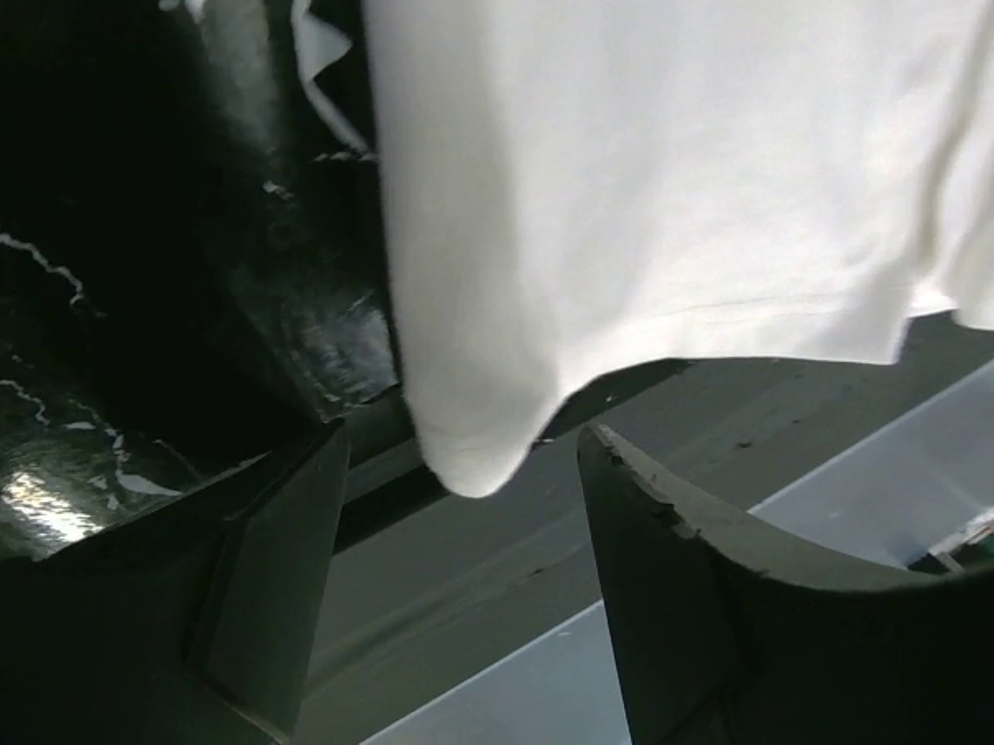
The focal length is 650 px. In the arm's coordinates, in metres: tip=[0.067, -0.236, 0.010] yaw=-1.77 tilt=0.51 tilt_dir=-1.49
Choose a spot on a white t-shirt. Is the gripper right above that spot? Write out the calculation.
White t-shirt: pixel (654, 154)
Where the gripper would land: (459, 438)
Gap right in the picture ~ 0.042 m
Gap up in the picture ~ 0.060 m
Picture right, in the arm's axes = (cos(yaw), sin(yaw)) = (cos(-1.77), sin(-1.77)) = (-0.198, -0.980)
Picture up, in the arm's axes = (-sin(yaw), cos(yaw)) = (0.980, -0.198)
Move = gap right * picture right + gap up * picture up = 0.042 * (-0.198, -0.980) + 0.060 * (0.980, -0.198) = (0.050, -0.053) m
Target = tip + move = (0.067, -0.236) + (0.050, -0.053) = (0.117, -0.289) m
Distance to move = sqrt(0.050**2 + (-0.053)**2) = 0.073 m
Lined up (within 0.02 m)? 0.073 >= 0.02, so no
